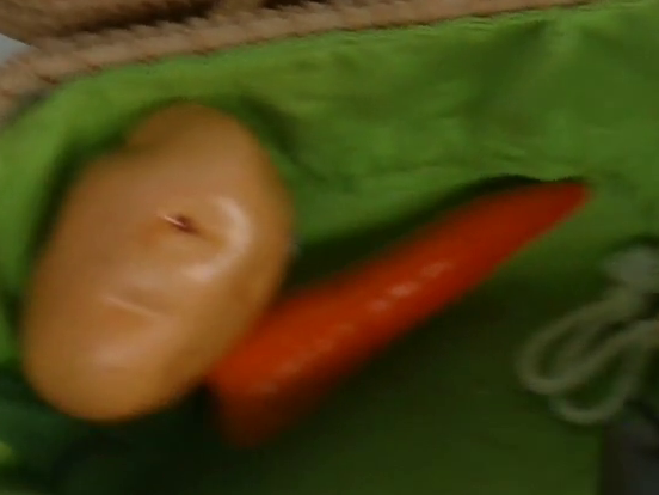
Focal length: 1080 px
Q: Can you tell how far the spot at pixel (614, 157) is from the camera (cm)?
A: Approximately 32.4 centimetres.
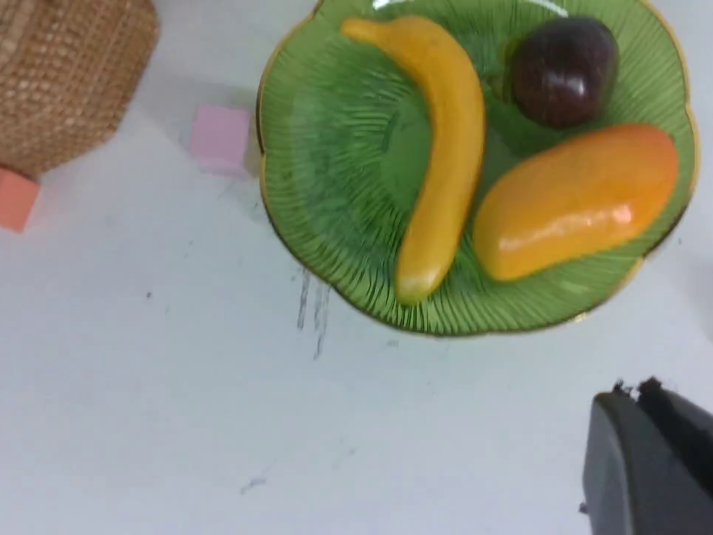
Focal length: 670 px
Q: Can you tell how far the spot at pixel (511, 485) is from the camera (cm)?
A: Approximately 38.8 centimetres.
